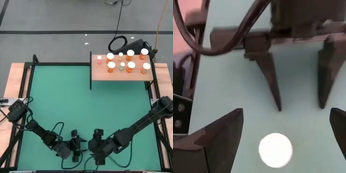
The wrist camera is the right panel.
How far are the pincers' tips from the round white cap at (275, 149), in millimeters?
Around 37 millimeters.
